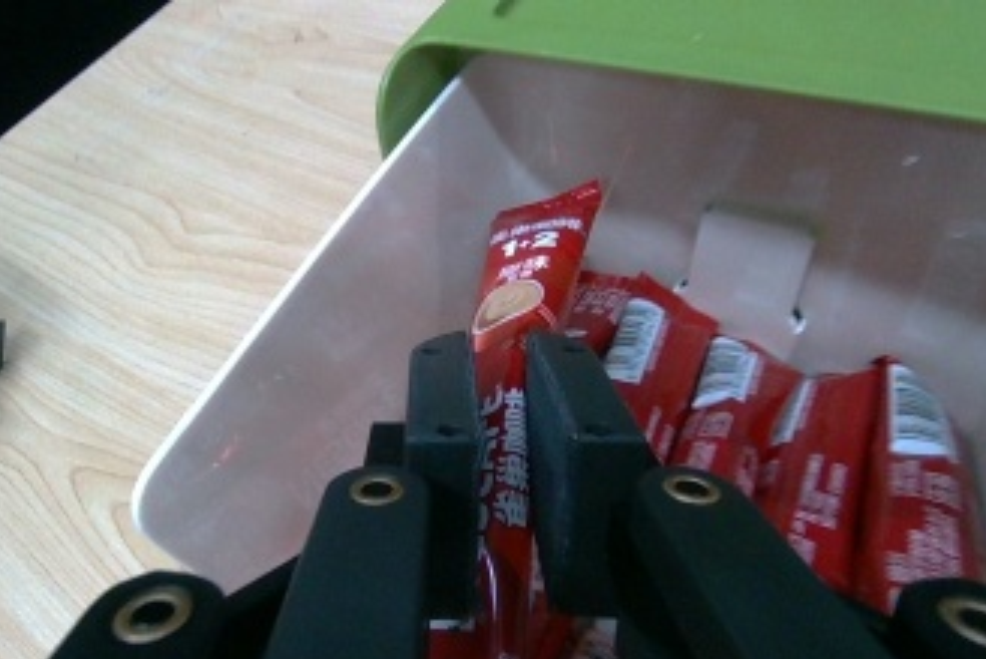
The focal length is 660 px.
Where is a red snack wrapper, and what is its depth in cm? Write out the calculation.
Pixel: (665, 335)
Edges: (612, 351), (693, 382)
Apparent size = √((693 − 612)² + (382 − 351)²) = 87 px
True size ≈ 2.2 cm
Distance from the camera = focal length × true size ÷ apparent size = 660 × 2.2 ÷ 87 = 16.7 cm
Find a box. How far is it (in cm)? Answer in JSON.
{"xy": [918, 167], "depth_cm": 12.4}
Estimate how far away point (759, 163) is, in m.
0.14
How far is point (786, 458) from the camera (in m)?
0.15
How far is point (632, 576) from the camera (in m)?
0.07
